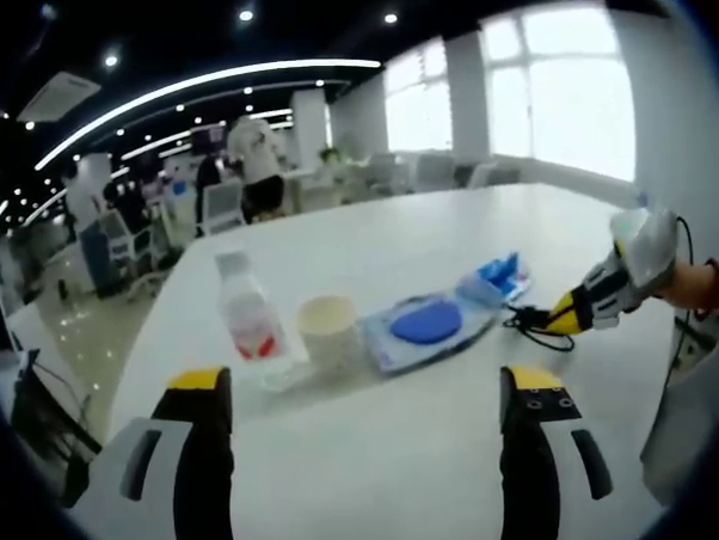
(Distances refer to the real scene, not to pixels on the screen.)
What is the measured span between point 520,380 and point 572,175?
253.7 cm

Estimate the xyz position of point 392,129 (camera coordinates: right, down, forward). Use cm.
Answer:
(57.4, -247.3, 397.5)

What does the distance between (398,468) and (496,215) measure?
0.872 metres

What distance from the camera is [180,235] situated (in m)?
3.209

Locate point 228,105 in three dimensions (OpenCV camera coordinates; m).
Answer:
(-3.123, -3.845, 4.486)

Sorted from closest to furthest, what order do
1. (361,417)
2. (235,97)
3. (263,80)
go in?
(361,417), (263,80), (235,97)

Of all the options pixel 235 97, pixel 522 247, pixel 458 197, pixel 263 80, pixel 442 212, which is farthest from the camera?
pixel 235 97

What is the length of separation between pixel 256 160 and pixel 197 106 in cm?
401.0

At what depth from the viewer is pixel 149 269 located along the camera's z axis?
2.190 metres

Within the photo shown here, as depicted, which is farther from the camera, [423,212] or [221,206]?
[221,206]

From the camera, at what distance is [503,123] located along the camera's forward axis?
2080mm

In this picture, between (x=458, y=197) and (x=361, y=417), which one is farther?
(x=458, y=197)

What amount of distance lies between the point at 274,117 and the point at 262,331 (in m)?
6.781

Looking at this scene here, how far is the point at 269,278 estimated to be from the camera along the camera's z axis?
1.722 ft

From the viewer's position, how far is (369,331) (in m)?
0.328

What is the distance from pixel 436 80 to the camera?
8.698ft

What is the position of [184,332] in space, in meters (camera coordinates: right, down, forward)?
(-0.311, 0.114, 0.364)

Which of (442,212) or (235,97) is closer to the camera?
(442,212)

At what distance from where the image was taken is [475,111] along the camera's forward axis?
7.609 feet

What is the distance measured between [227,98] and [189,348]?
244.74 inches

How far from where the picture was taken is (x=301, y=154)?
5101 millimetres

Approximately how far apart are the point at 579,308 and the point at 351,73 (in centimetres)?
589.9

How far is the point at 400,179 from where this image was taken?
2664mm
